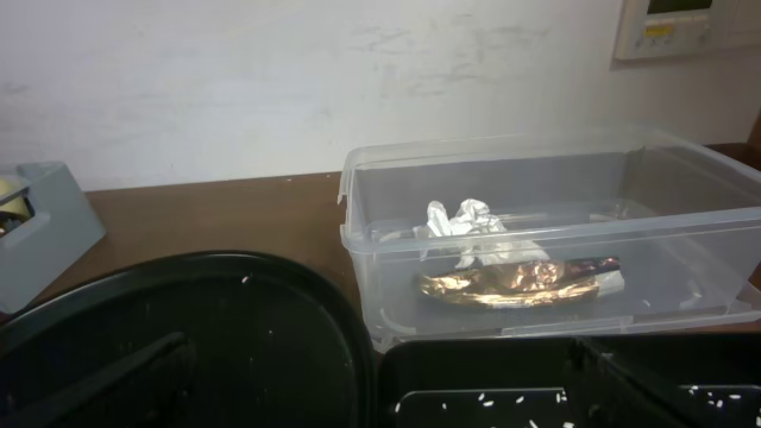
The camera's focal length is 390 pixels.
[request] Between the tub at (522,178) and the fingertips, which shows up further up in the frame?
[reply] the tub at (522,178)
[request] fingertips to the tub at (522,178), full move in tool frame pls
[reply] right: 0.157 meters, then down: 0.071 meters, then forward: 0.330 meters
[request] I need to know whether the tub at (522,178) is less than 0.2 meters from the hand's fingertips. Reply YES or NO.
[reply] NO
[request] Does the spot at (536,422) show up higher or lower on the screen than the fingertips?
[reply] lower
